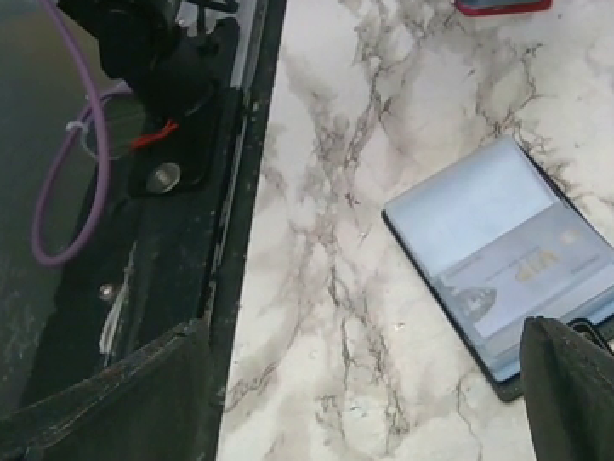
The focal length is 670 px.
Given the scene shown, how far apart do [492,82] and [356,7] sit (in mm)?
170

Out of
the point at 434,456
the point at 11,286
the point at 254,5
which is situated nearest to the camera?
the point at 434,456

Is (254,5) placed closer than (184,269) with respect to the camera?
No

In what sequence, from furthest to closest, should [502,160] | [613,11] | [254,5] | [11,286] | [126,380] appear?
[254,5]
[11,286]
[613,11]
[502,160]
[126,380]

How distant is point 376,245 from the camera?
44.2cm

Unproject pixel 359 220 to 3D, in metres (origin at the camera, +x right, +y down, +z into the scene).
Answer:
(0.037, -0.007, 0.459)

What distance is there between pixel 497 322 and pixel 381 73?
25.2 centimetres

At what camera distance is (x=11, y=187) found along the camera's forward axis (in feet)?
2.054

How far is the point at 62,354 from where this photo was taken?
49.1 centimetres

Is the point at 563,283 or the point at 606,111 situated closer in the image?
the point at 563,283

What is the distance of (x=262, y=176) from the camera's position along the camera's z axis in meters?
0.520

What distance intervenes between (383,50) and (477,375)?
11.64 inches

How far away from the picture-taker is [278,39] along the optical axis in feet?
2.003

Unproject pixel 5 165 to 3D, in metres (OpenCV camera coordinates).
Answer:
(-0.272, -0.059, 0.649)

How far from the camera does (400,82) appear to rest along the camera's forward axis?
52.1cm

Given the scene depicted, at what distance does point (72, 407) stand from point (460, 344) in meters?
0.307

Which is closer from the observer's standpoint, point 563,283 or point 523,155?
point 563,283

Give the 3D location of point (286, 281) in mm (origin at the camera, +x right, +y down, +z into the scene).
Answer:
(-13, 34, 455)

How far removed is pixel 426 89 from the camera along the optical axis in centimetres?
50.5

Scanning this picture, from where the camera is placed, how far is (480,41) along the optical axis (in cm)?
51.3

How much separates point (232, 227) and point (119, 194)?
0.115 meters

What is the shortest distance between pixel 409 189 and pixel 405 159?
0.188 ft

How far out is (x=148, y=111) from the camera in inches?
22.91
